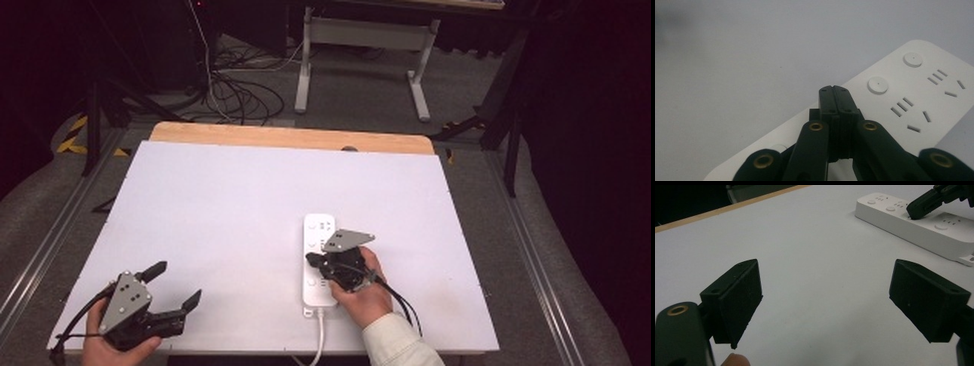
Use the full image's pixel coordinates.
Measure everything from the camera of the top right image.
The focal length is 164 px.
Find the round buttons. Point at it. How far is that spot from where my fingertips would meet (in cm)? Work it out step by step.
Where the fingertips would meet: at (827, 102), depth: about 11.2 cm
Round buttons: at (877, 85), depth: about 11.7 cm
Forward = object depth - fingertip depth = 11.7 - 11.2 = 0.5 cm
Right of the fingertips: about 3.7 cm
Down from the fingertips: about -1.2 cm
Distance = sqrt(forward^2 + right^2 + down^2) = sqrt(0.5^2 + 3.7^2 + (-1.2)^2) = 3.9 cm
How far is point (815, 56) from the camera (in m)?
0.182
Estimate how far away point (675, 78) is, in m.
0.170
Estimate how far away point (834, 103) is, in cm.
8.4
